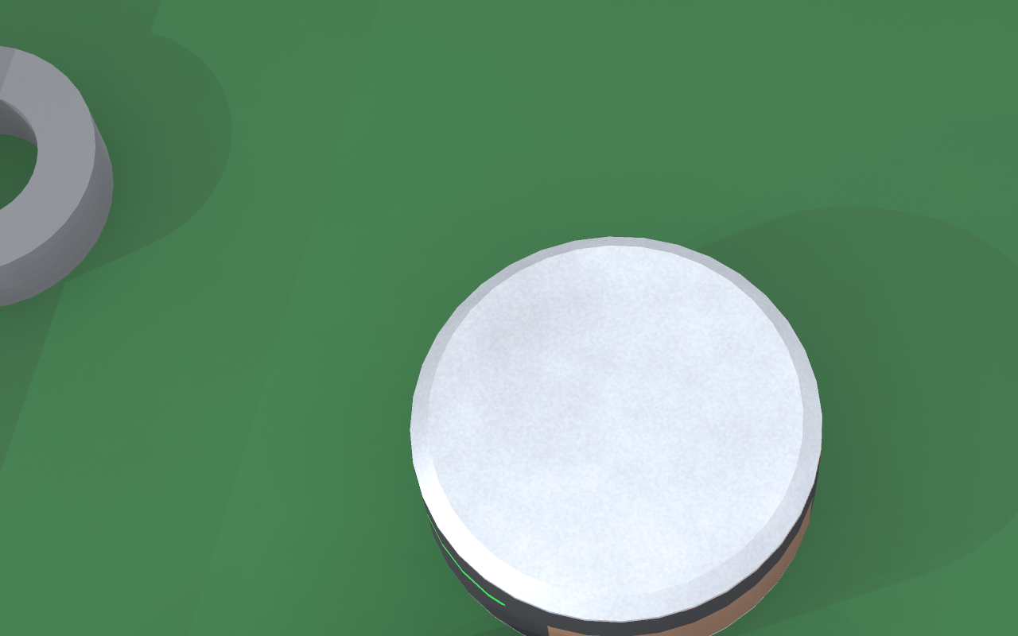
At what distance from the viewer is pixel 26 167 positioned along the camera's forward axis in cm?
57.9

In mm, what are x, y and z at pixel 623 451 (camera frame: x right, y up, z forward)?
(23, -27, 503)

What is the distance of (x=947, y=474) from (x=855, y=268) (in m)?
0.052

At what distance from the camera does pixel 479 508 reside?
501mm

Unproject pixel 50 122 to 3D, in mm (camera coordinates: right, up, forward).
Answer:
(-104, 44, 561)

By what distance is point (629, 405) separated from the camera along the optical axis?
1.665 ft

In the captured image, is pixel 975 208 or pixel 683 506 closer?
pixel 683 506

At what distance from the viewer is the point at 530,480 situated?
1.648ft

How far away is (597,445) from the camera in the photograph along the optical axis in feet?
1.654

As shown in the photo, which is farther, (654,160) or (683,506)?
(654,160)

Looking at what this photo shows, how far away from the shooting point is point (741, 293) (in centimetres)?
51.6

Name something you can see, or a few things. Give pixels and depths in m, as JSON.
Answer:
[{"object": "can", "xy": [617, 441], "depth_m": 0.504}]

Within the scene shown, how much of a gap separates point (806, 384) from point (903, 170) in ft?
0.256

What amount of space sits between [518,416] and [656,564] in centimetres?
4.3

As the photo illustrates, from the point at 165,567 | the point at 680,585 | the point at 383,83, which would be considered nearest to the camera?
the point at 680,585

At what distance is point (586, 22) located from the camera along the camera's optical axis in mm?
585

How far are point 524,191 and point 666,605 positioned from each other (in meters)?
0.118

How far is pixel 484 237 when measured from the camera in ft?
1.850
